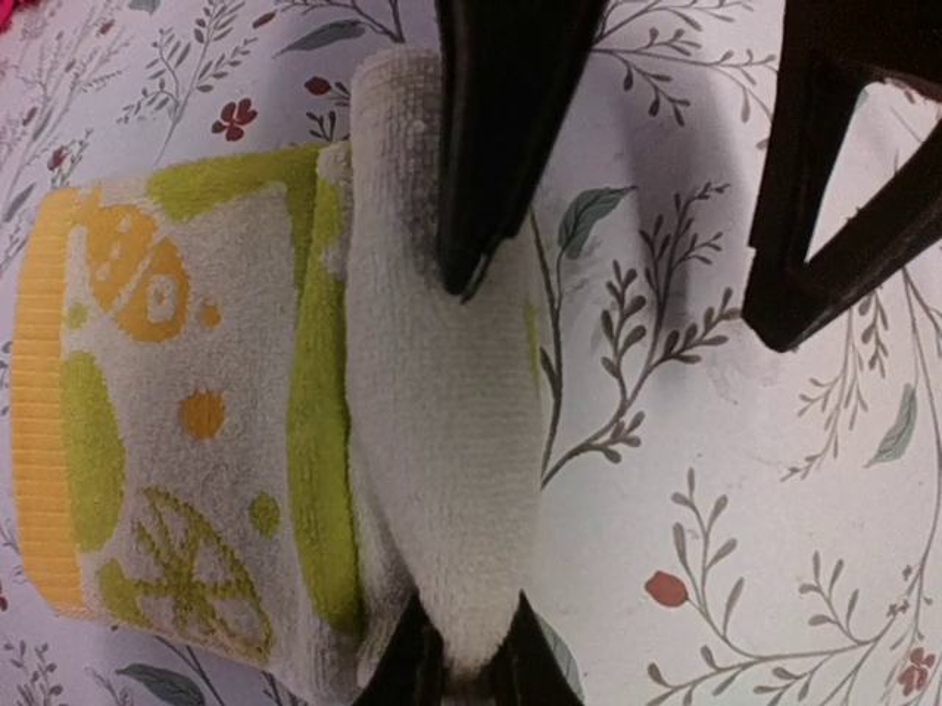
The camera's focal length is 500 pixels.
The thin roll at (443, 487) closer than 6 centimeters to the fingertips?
yes
